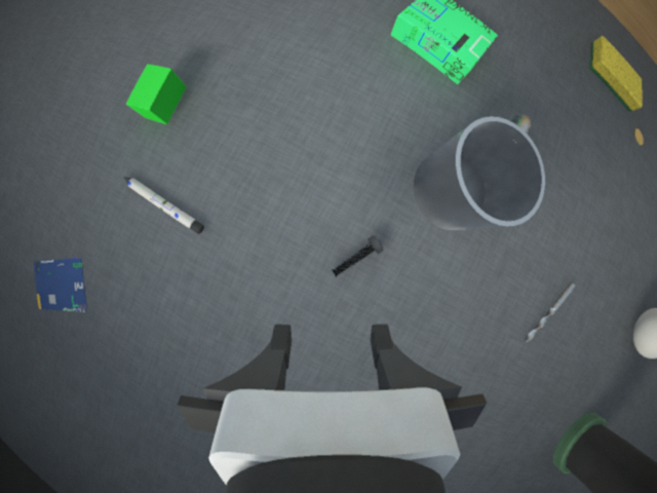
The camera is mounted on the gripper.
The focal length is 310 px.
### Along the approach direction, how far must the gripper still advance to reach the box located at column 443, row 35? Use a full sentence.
To be level with the box located at column 443, row 35, the gripper must still advance 15.1 centimeters.

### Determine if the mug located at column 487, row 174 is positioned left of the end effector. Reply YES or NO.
NO

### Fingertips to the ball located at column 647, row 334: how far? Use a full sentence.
From the fingertips, the distance to the ball located at column 647, row 334 comes to 40.4 centimeters.

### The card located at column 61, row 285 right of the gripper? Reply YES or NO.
NO

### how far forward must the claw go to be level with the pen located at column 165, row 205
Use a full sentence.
In the gripper's forward direction, the gap from the tips to the pen located at column 165, row 205 measures 10.4 centimeters.

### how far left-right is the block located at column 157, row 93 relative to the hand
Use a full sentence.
Measured left/right from the fingertips, the block located at column 157, row 93 sits 13.9 centimeters left.

